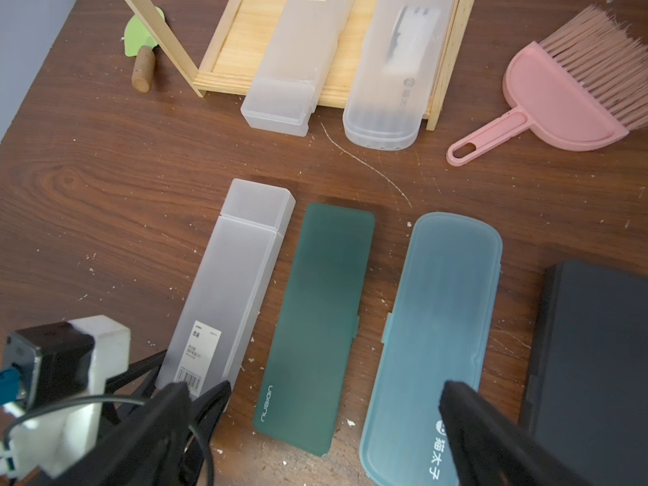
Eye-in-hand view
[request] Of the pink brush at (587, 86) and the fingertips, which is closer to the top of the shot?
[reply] the pink brush at (587, 86)
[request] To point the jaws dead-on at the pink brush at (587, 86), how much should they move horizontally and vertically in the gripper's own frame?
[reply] 279 mm right, 98 mm up
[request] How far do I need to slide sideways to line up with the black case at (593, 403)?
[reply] 204 mm right
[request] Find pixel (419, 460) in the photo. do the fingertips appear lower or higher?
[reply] higher
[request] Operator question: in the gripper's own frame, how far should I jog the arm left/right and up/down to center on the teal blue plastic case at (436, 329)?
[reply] 113 mm right, 77 mm down
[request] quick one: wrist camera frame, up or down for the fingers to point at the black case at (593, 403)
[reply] down
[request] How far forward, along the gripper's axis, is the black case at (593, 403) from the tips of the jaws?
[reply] approx. 63 mm
